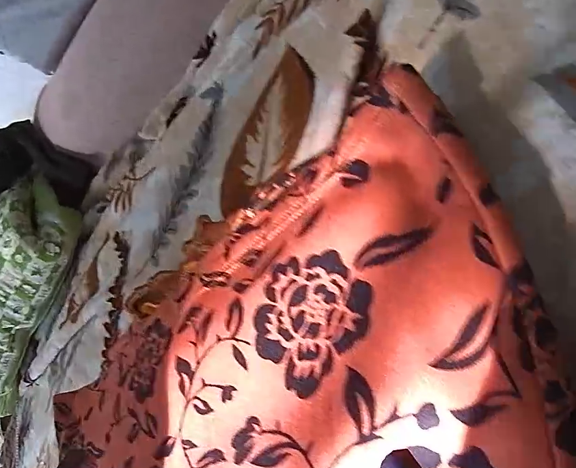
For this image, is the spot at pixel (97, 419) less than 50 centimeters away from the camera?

Yes

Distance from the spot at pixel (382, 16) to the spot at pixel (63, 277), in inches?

Approximately 24.9 inches

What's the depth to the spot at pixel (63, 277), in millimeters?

Approximately 656 millimeters

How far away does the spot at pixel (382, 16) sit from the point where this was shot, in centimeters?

Approximately 30.2 centimeters

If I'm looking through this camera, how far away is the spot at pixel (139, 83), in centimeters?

Approximately 57.7 centimeters

